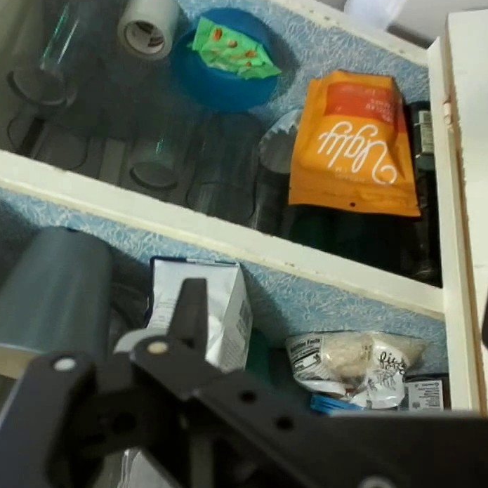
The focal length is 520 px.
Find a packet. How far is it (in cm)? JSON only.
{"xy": [350, 170], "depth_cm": 56.1}
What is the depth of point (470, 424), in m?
0.094
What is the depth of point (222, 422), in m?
0.087
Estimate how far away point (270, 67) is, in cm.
54.8
